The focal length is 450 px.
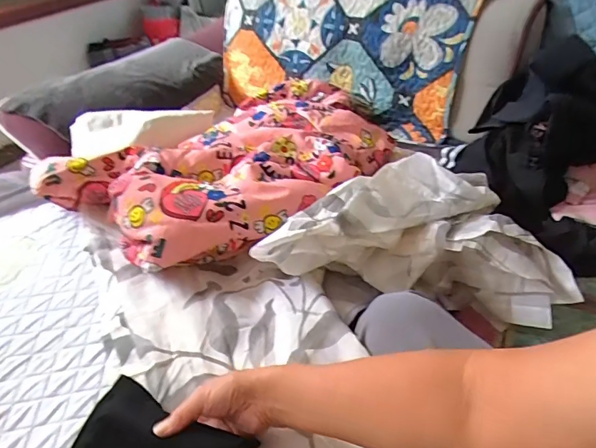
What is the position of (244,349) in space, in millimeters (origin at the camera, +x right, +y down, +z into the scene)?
(-72, 169, 600)

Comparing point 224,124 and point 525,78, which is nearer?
point 525,78

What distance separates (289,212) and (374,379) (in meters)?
0.35

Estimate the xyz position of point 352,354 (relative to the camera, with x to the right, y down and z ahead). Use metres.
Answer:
(0.066, 0.159, 0.541)

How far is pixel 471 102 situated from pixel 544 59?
0.605 ft

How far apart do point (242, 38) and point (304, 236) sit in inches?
34.38

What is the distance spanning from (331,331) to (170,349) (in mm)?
225

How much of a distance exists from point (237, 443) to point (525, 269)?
41.7 centimetres

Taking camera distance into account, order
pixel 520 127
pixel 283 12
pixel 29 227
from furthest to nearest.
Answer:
pixel 283 12 > pixel 29 227 > pixel 520 127

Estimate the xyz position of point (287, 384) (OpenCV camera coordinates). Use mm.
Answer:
(-10, 162, 453)

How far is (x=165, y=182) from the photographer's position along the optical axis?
71.8cm

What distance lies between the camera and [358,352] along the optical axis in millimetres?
539

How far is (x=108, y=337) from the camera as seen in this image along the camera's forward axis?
638 millimetres

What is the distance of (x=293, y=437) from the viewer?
1.597 feet

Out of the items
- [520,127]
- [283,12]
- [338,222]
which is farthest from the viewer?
[283,12]

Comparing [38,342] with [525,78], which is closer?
[38,342]

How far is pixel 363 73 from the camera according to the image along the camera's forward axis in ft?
3.56

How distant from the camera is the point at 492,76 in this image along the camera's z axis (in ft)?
3.00

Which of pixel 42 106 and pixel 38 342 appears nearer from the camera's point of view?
pixel 38 342

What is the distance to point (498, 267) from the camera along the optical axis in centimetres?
60.1

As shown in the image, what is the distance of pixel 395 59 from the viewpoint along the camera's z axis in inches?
40.40

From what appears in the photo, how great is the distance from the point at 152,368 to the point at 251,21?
0.99 m

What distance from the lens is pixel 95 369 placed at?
61.1 cm
